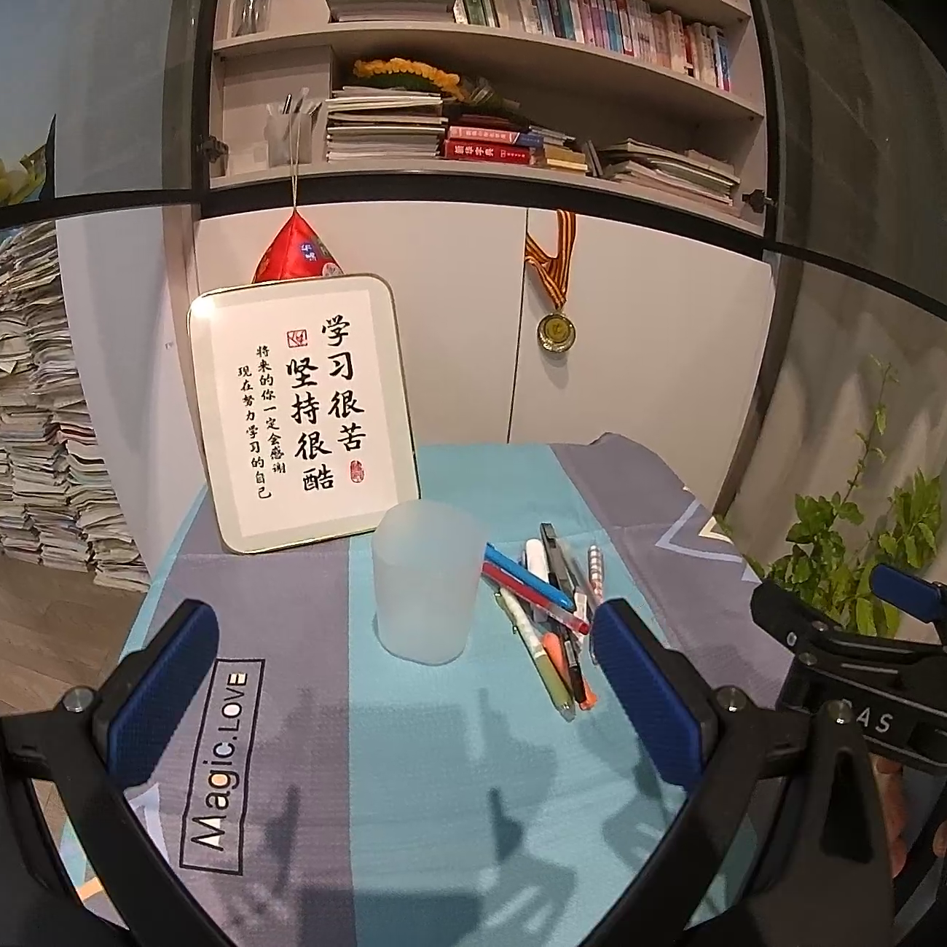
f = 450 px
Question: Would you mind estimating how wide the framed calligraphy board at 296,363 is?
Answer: 19.1 cm

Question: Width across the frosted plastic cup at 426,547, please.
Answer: 6.6 cm

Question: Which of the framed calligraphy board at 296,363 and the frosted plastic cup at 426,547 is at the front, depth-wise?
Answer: The frosted plastic cup

